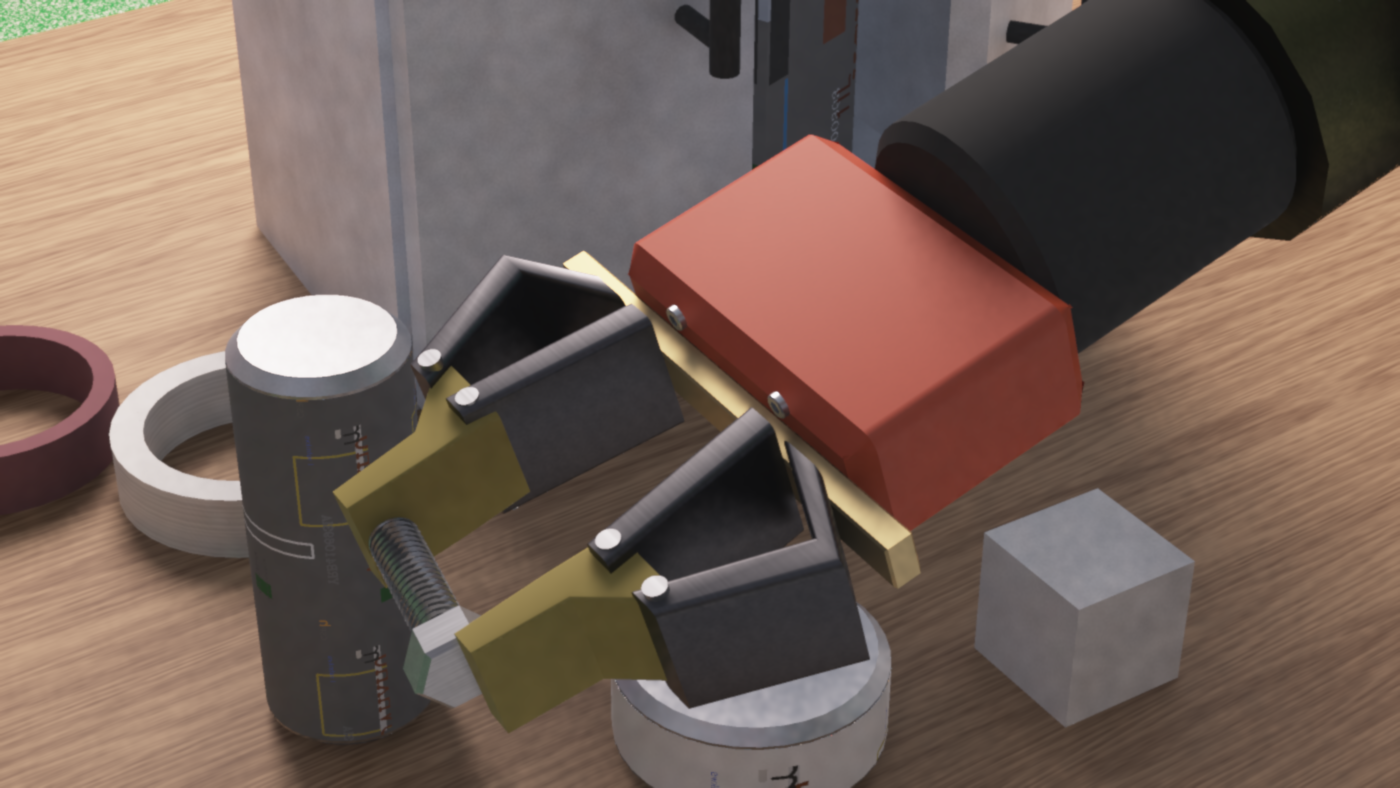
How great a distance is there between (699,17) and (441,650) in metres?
0.459

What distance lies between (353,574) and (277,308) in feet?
0.264

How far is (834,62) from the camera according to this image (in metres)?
0.956

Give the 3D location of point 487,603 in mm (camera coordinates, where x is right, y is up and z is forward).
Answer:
(-71, -70, 784)

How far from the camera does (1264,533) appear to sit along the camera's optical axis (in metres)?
0.819

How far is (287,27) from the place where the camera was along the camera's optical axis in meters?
0.889

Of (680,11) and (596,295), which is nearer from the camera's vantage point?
(596,295)

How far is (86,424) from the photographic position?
83.2cm

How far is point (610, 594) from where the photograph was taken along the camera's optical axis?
39.9cm

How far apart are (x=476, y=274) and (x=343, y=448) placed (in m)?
0.197

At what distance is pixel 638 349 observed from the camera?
1.460 feet

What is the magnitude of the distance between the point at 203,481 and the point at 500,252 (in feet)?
0.443

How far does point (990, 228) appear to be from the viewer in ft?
1.431

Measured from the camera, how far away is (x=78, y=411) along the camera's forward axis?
837 mm

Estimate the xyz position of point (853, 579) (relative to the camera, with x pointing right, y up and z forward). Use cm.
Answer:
(5.2, -6.3, 79.6)

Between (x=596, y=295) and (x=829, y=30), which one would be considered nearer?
(x=596, y=295)

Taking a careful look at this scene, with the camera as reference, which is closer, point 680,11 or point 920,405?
point 920,405
